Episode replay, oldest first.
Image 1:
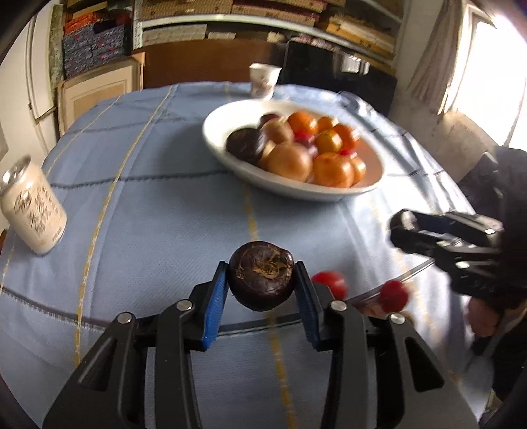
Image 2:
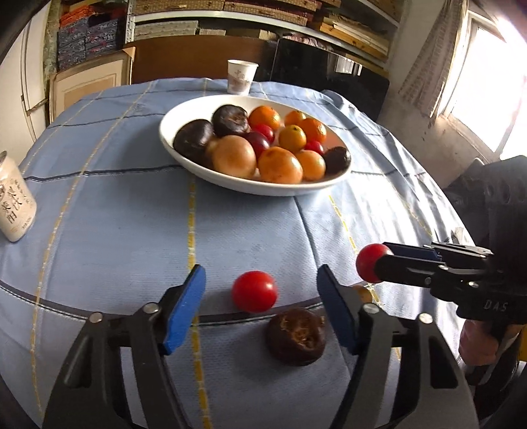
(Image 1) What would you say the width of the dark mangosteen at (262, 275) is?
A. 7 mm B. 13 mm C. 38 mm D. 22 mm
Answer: C.
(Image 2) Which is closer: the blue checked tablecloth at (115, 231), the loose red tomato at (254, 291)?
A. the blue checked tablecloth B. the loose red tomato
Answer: B.
